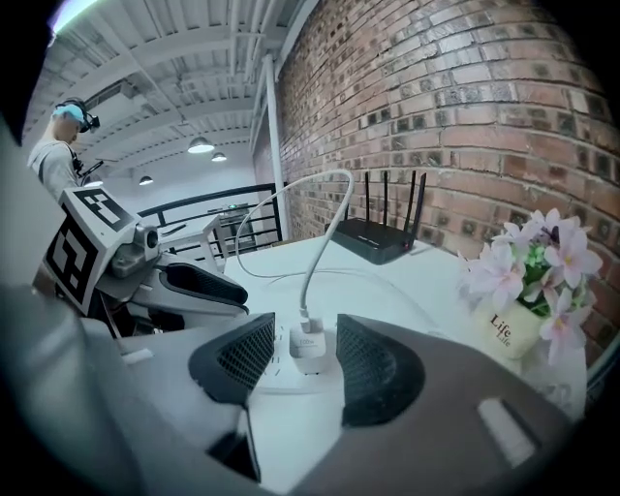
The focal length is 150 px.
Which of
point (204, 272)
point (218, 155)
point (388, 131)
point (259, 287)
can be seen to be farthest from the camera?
point (218, 155)

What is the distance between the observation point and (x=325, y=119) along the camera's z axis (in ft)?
2.334

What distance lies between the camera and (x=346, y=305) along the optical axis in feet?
0.764

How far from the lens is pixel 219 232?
49.99 inches

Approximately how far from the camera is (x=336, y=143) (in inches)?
27.63

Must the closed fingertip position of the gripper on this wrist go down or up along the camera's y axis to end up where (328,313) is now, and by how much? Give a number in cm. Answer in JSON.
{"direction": "down", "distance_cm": 6.0}

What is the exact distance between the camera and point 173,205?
1214mm

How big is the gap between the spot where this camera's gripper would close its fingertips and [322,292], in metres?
0.172

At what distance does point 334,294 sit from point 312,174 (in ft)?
3.294

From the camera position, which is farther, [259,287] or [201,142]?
[201,142]

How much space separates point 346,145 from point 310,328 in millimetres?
797

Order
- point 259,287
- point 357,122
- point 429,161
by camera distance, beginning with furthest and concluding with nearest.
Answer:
point 357,122 → point 429,161 → point 259,287

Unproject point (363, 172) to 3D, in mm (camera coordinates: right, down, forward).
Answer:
(248, -317, 594)

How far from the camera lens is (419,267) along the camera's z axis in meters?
0.300

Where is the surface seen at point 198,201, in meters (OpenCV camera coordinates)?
(-1.180, -0.447, 1.317)

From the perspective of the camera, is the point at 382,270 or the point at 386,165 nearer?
the point at 382,270

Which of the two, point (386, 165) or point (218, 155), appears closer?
point (386, 165)

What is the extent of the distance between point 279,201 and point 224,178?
3933 millimetres

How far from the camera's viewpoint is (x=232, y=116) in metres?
2.668

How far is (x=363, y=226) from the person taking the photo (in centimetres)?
46.8

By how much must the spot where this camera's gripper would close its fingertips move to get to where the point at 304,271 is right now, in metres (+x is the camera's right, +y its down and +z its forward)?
(-0.002, 0.013, 0.233)

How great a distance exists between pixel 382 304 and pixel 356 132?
0.703 m

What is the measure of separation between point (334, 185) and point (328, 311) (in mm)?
764

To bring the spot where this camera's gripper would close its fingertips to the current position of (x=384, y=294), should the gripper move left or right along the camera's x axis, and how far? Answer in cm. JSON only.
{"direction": "right", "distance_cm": 14.6}

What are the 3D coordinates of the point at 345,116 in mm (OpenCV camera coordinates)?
(182, -626, 574)

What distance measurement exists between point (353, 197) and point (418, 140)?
40.0 centimetres

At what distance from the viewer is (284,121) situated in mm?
1299
